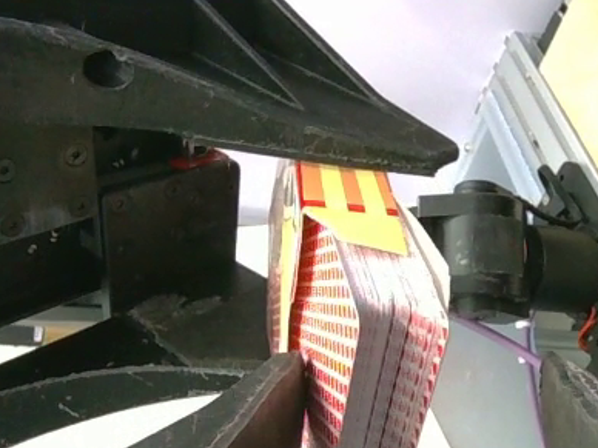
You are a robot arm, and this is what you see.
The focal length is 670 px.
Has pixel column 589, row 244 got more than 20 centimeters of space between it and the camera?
Yes.
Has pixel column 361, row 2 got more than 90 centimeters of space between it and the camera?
No.
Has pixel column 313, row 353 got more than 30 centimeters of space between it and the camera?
No.
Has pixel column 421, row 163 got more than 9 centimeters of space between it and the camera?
Yes.
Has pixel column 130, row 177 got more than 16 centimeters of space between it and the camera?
Yes.
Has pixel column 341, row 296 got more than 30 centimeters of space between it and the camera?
No.
